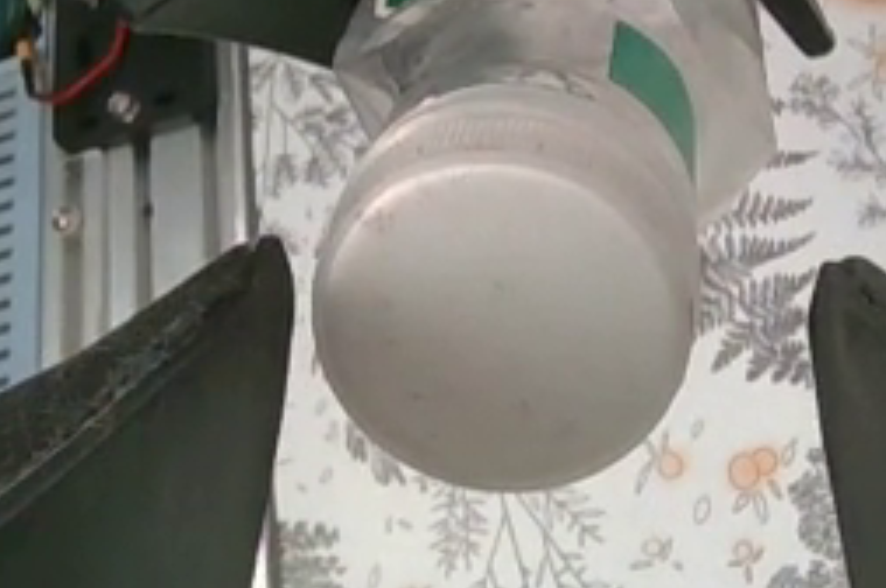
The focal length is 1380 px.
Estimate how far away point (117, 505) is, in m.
0.092
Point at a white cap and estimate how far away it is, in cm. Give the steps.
Position in the image: (506, 271)
Endpoints: (506, 85), (506, 488)
Span in pixels = 488 − 85 = 403 px
Real span ≈ 4.2 cm
Depth = focal length × real span / span in pixels = 1380 × 4.2 / 403 = 14.4 cm
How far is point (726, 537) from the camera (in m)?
0.431
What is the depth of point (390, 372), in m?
0.140
